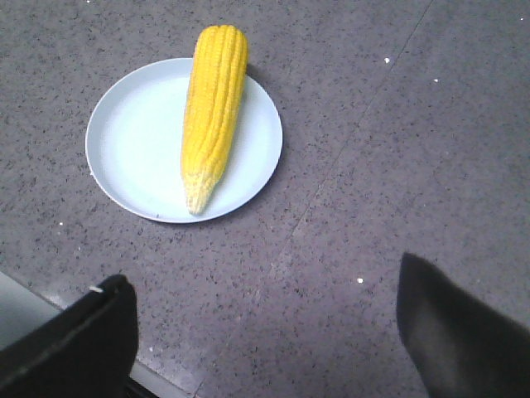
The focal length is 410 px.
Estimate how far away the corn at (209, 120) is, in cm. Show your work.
Real size ≈ 18.0 cm
Edges: (194, 213), (226, 26)
Size in the image = √((226 − 194)² + (213 − 26)²) = 190 px
Depth = focal length × real size / size in the image = 410 × 18.0 / 190 = 38.8 cm
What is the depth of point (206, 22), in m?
0.482
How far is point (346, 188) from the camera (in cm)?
40.0
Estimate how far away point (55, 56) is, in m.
0.446
